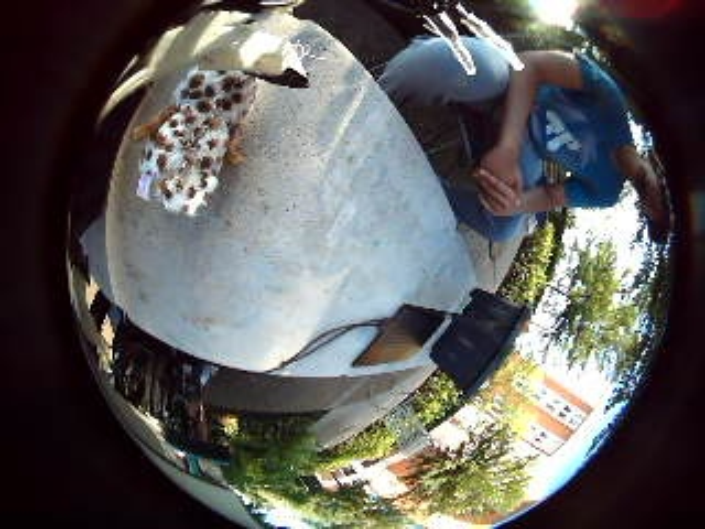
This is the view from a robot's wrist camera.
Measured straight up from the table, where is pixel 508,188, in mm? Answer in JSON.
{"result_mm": 122}

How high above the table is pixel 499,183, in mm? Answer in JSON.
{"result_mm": 103}

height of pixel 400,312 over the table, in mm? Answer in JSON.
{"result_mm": 18}

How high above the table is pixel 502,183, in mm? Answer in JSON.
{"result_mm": 108}

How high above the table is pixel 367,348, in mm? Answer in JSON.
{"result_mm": 0}

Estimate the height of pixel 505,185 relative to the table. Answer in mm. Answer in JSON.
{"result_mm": 115}

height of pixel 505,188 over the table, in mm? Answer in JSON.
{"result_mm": 117}

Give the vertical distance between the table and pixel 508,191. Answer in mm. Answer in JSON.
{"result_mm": 123}

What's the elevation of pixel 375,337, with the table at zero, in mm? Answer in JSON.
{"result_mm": 0}

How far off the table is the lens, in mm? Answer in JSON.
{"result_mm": 230}

